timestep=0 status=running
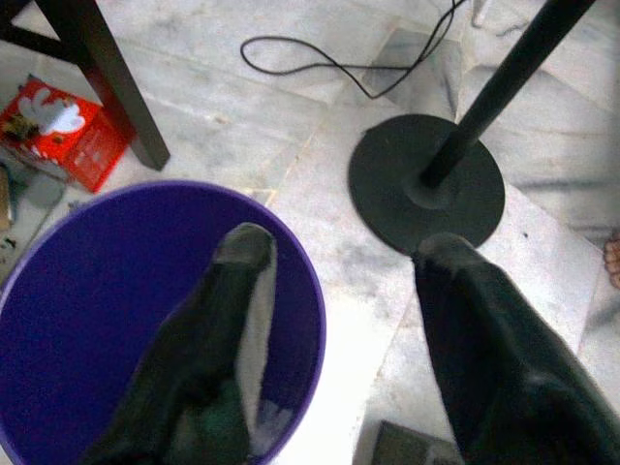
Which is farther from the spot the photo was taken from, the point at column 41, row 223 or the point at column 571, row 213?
The point at column 571, row 213

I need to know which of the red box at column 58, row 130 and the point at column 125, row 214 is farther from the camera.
The red box at column 58, row 130

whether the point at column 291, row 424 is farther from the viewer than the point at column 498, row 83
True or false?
False

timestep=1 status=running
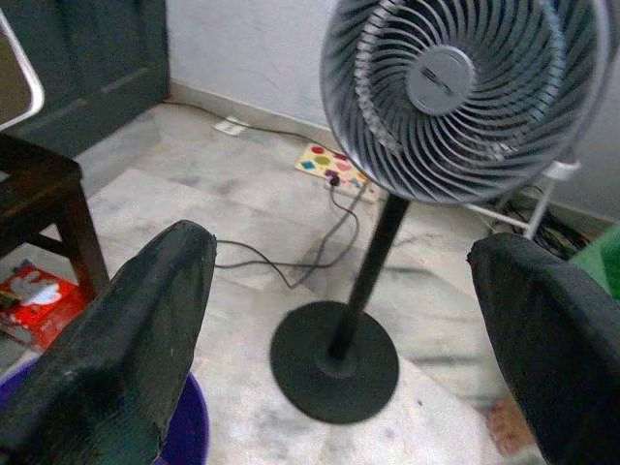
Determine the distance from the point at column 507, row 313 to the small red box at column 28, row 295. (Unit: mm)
~898 mm

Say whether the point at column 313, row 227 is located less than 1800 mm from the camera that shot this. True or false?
True

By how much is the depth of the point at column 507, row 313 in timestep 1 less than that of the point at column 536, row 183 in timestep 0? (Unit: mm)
690 mm

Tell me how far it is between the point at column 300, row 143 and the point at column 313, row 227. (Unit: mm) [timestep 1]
~440 mm

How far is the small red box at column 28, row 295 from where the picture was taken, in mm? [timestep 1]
~759 mm

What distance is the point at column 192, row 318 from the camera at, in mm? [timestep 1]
~86 mm

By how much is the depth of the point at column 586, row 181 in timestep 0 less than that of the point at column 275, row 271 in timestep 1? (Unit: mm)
244 mm

